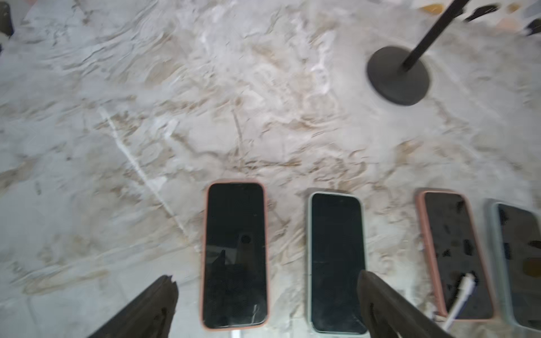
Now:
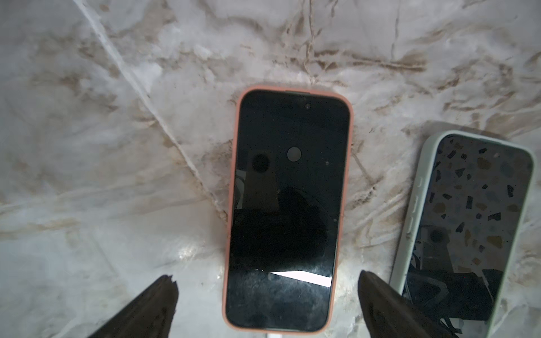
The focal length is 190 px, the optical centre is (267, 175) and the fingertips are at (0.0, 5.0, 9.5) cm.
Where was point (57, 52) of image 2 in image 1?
[111, 176]
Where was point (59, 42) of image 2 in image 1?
[113, 172]
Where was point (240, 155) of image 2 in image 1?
[208, 217]
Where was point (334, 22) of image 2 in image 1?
[253, 148]
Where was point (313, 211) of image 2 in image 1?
[250, 244]
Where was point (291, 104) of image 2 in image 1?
[234, 188]
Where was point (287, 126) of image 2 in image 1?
[232, 199]
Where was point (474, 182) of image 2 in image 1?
[334, 216]
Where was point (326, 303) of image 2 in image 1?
[265, 302]
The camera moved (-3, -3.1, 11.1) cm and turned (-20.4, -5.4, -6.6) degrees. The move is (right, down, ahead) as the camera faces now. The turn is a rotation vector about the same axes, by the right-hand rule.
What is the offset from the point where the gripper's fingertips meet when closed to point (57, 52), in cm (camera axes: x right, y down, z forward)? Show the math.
In image 1: (111, 176)
Lens distortion: small
Corrected for the turn = (111, 176) rotated by (20.4, 5.4, 6.6) degrees = (133, 90)
Parallax in x = 133 - 57 = 76 px
Pixels from centre = 133 - 267 = -134 px
Depth = (focal length × move right - pixels from centre × move ahead) / parallax = (190 × (-3) - (-134) × 11.1) / 76 = (-570 - (-1487.4)) / 76 = 917.4 / 76 = 12.1 cm
Right of the camera ≈ -13.4 cm
Down from the camera ≈ -7.4 cm
From the fingertips = (right, down, depth) - fingertips = (-13.4, -7.4, 12.1) - (0.0, 5.0, 9.5) = (-13.4, -12.4, 2.6) cm
Between the fingers? no
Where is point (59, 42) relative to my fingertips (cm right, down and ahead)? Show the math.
In image 1: (113, 172)
Lens distortion: small
Corrected for the turn = (113, 172) rotated by (20.4, 5.4, 6.6) degrees = (134, 86)
Parallax in x = 134 - 59 = 75 px
Pixels from centre = 134 - 267 = -133 px
Depth = (focal length × move right - pixels from centre × move ahead) / parallax = (190 × (-3) - (-133) × 11.1) / 75 = (-570 - (-1476.3)) / 75 = 906.3 / 75 = 12.1 cm
Right of the camera ≈ -13.3 cm
Down from the camera ≈ -8.0 cm
From the fingertips = (right, down, depth) - fingertips = (-13.3, -8.0, 12.1) - (0.0, 5.0, 9.5) = (-13.3, -13.0, 2.6) cm
Between the fingers? no
